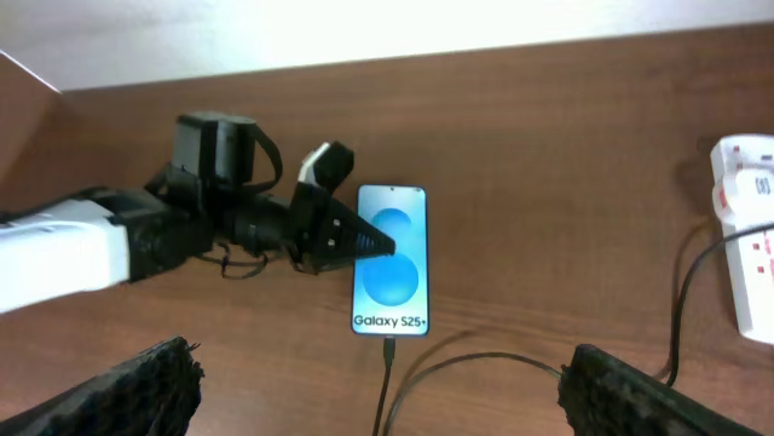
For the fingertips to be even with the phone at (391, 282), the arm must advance 258 mm.
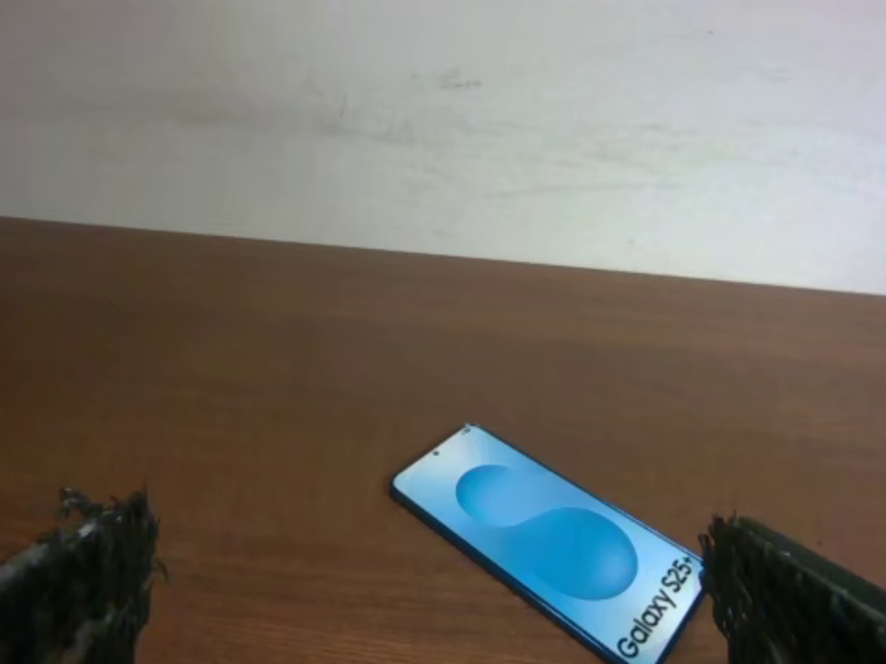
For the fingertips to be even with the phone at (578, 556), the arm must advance 148 mm.
